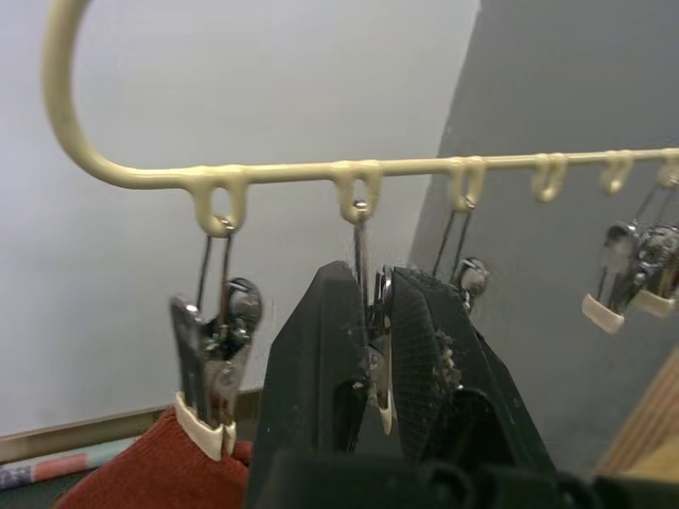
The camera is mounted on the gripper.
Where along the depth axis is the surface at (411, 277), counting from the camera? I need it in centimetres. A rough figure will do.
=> 9
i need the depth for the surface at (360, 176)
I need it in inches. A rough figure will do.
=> 5
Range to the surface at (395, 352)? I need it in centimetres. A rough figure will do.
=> 9
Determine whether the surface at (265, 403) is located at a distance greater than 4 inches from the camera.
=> nope
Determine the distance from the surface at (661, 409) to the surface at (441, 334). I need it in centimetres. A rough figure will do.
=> 49
